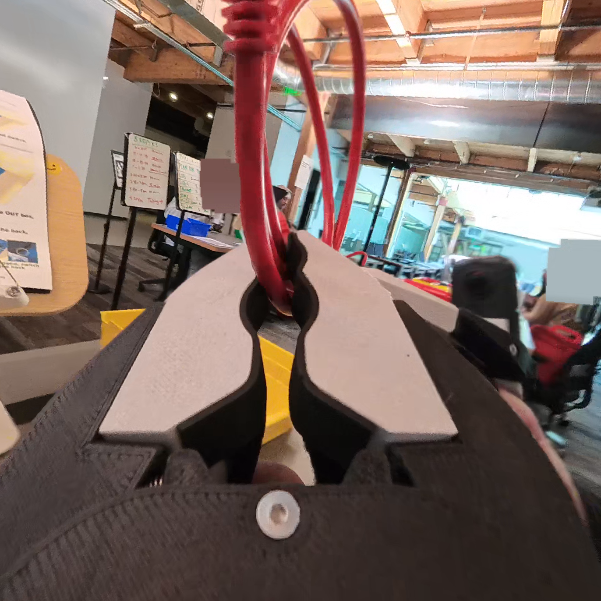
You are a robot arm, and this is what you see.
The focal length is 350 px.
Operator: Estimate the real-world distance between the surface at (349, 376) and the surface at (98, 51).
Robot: Straight line: 5345 mm.
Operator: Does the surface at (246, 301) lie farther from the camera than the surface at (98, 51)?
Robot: nope
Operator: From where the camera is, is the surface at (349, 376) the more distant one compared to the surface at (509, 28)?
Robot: nope
